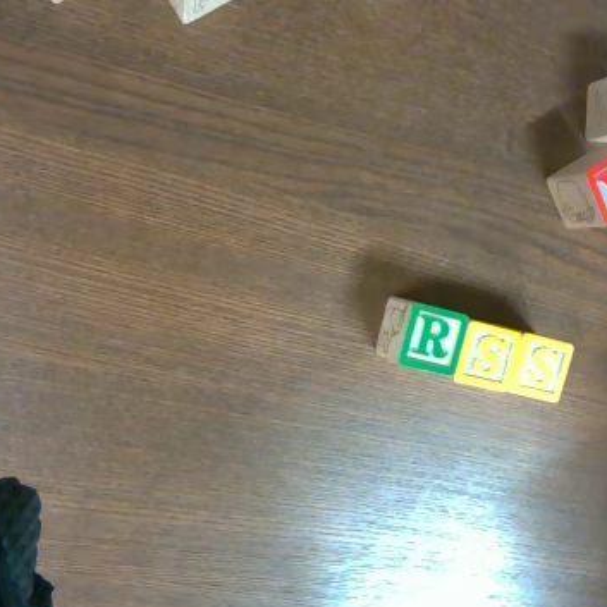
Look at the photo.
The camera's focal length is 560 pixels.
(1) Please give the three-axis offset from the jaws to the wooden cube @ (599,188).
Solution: The end effector reaches the wooden cube @ (599,188) with its fingertips after moving 14cm right, 1cm up and 20cm forward.
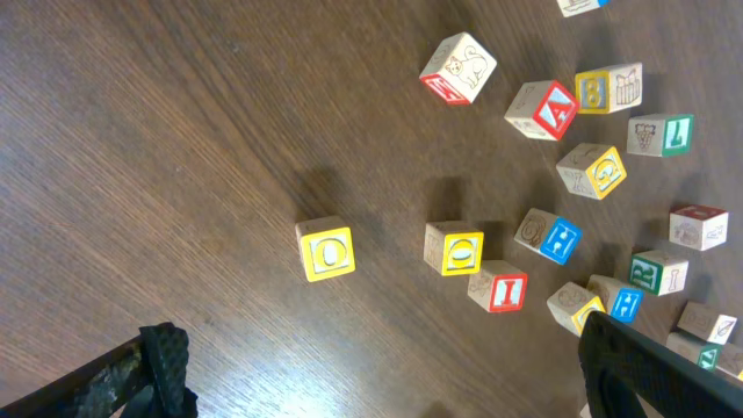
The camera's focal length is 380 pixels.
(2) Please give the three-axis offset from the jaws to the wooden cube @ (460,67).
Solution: The end effector reaches the wooden cube @ (460,67) with its fingertips after moving 5cm right, 5cm up and 17cm forward.
